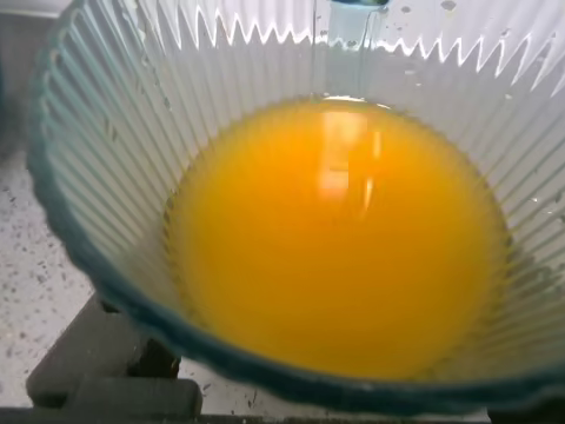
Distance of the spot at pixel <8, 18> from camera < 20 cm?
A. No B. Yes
A
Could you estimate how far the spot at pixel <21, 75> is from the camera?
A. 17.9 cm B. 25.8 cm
B
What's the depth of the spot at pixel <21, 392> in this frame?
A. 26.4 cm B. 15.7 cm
B
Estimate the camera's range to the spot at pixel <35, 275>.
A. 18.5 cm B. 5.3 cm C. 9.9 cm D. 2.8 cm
A
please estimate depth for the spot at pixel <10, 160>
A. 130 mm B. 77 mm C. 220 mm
C
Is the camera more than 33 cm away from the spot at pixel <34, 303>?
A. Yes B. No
B
